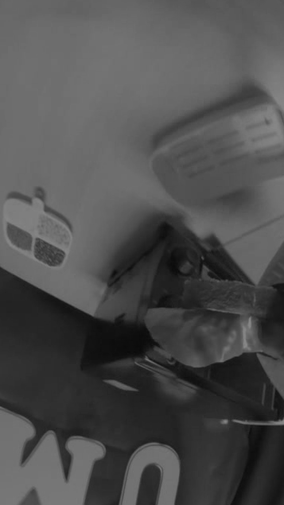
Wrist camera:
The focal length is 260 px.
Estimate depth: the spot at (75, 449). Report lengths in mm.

513 millimeters

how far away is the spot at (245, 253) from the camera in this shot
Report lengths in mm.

371 millimeters

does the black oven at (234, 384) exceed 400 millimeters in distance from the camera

nope

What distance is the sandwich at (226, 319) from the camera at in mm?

113 millimeters

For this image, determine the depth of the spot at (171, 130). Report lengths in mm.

284 millimeters

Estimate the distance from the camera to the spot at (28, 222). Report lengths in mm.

465 millimeters

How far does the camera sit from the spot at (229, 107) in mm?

231 millimeters

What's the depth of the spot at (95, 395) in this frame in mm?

626 millimeters

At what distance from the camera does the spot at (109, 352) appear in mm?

311 millimeters

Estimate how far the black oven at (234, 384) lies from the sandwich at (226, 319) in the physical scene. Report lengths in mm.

233 millimeters

